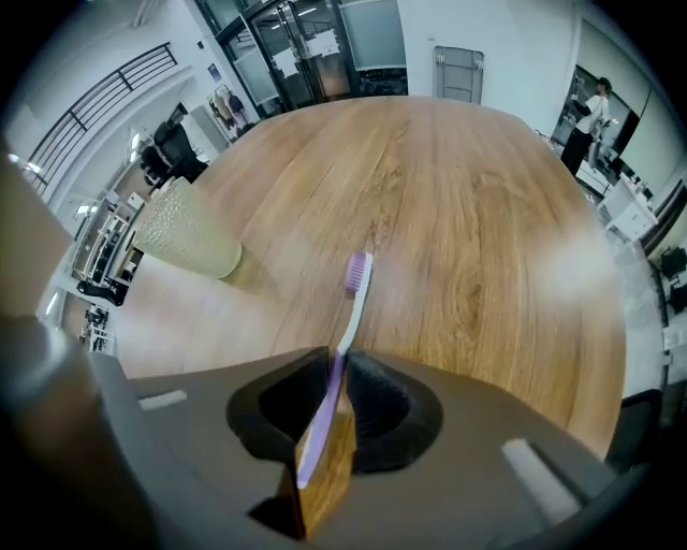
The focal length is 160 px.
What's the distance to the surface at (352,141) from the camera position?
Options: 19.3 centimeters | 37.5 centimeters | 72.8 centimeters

19.3 centimeters

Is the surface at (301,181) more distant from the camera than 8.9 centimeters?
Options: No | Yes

Yes

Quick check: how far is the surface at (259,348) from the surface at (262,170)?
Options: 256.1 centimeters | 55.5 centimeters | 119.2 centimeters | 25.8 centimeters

25.8 centimeters

